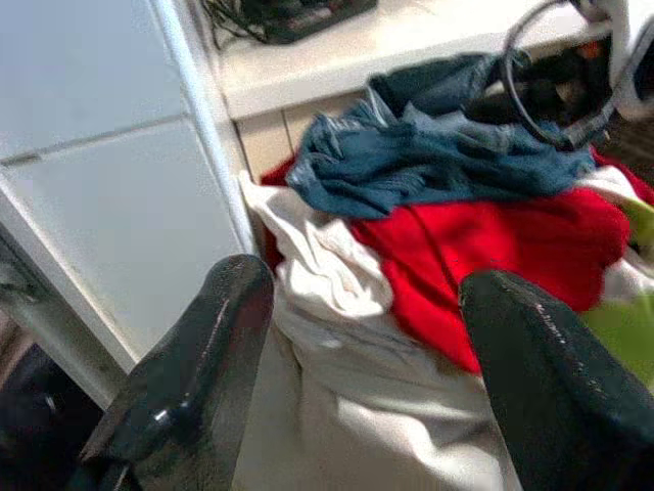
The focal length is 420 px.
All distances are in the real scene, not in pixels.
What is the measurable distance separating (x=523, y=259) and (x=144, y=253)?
276 millimetres

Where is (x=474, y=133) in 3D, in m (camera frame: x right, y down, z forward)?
(0.139, -0.109, 0.399)

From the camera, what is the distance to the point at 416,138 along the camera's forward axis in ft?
1.260

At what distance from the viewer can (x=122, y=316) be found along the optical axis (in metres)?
0.338

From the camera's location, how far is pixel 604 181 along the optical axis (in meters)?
0.348

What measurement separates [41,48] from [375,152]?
0.236 meters

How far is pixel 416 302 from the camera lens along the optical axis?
0.919 feet

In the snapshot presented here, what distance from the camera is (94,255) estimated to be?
0.297 m

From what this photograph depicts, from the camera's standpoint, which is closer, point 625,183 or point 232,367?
point 232,367

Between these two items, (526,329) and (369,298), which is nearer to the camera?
(526,329)

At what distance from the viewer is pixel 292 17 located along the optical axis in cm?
62.8

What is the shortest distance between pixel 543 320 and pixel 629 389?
0.016 m

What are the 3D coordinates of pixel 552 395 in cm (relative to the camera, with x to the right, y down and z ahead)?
(3.4, 2.3, 6.4)

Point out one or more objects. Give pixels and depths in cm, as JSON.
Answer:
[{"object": "white fabric", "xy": [337, 338], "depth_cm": 31.1}]

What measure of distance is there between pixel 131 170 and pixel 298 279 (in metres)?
0.137

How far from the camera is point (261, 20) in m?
0.639

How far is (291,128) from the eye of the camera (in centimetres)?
53.5

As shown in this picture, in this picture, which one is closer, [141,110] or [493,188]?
[141,110]
